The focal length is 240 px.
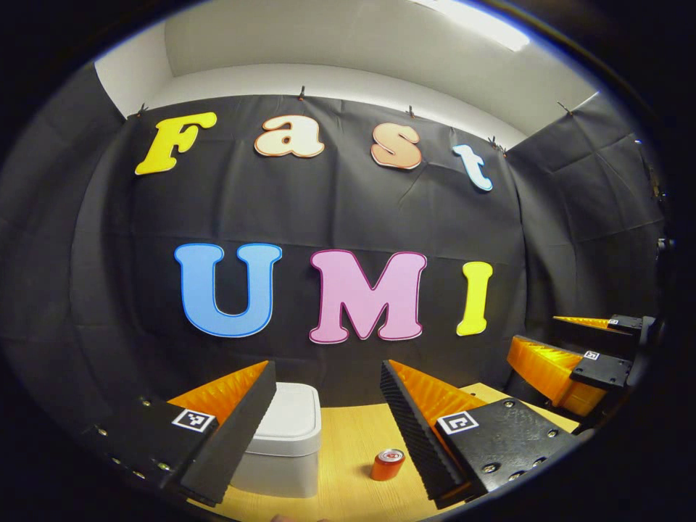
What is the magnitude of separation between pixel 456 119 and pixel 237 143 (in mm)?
979

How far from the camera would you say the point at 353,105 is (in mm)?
726

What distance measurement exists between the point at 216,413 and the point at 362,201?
0.696m

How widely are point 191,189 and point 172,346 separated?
0.596 m

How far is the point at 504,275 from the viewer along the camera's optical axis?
0.770m

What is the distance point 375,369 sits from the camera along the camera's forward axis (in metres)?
0.673

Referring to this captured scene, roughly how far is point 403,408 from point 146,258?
0.832 metres

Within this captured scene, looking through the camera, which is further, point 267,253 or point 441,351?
point 441,351

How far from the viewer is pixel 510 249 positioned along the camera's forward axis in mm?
785

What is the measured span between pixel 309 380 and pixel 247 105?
1160mm

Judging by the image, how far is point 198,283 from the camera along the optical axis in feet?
1.897

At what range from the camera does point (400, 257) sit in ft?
2.275

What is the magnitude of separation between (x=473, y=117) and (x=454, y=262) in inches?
35.50

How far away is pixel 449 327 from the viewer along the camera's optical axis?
71.7cm

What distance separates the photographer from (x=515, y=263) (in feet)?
2.577

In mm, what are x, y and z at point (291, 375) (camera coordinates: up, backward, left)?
(-407, -630, 170)

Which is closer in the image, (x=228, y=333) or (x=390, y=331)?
(x=228, y=333)

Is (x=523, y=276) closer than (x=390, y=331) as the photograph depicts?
No

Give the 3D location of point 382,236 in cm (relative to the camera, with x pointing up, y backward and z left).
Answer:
(8.4, -69.5, -10.5)

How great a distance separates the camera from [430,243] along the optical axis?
0.719 metres

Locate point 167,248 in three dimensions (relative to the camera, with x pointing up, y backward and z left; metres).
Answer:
(0.051, -0.567, 0.566)
